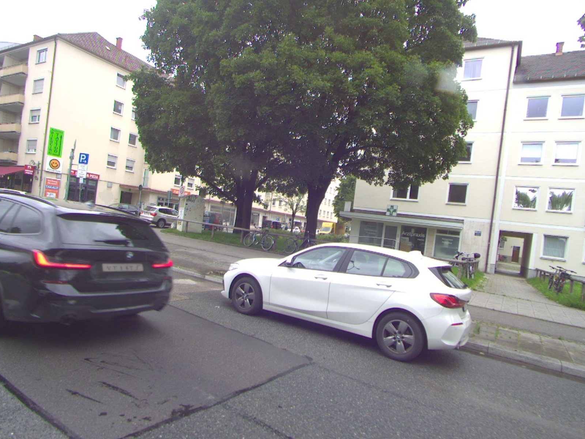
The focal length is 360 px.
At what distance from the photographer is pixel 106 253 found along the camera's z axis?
11.3 ft

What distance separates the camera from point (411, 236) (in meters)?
30.9

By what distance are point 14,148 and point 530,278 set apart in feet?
159

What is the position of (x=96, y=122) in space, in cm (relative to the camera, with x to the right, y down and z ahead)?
(-1954, -923, 3646)

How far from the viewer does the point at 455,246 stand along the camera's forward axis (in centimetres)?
2585

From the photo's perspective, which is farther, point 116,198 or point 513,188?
point 116,198

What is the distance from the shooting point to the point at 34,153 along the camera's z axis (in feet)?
111

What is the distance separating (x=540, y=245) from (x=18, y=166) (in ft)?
145

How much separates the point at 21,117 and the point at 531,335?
47590mm

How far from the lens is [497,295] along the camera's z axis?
1105cm

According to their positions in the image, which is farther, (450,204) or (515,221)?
(450,204)

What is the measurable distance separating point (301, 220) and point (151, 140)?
2161 inches

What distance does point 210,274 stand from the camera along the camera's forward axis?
936 centimetres

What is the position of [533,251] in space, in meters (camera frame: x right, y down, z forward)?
(15.86, 2.04, 23.45)

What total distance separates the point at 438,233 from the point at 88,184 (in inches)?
1298

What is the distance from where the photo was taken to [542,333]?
7.10 meters

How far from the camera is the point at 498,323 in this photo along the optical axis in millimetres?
7634

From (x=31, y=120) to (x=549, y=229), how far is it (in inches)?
1739

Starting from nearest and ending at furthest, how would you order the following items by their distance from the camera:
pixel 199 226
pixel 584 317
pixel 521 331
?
pixel 521 331 < pixel 584 317 < pixel 199 226

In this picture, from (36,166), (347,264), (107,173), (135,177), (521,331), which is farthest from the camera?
(135,177)

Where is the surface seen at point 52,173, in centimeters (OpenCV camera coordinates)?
(-2197, -404, 3341)

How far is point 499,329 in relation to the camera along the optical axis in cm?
710

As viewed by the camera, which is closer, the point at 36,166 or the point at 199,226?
the point at 199,226
